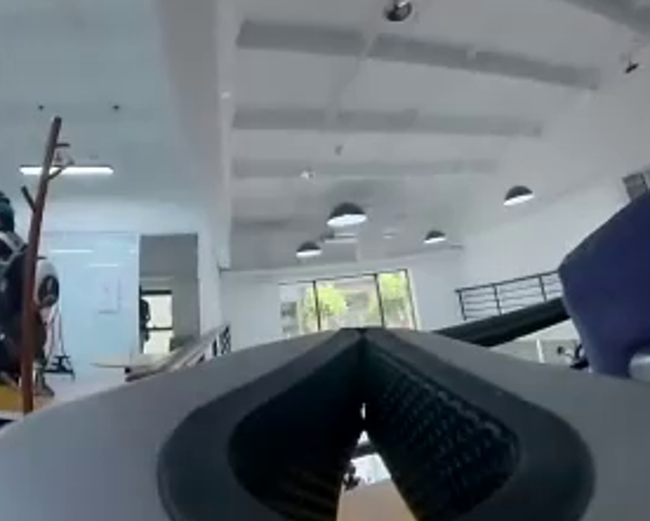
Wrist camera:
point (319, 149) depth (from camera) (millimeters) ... 5334
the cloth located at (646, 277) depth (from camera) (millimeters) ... 125
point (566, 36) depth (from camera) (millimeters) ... 3206
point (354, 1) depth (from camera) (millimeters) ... 2713
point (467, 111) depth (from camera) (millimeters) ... 4797
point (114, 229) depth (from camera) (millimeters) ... 4833
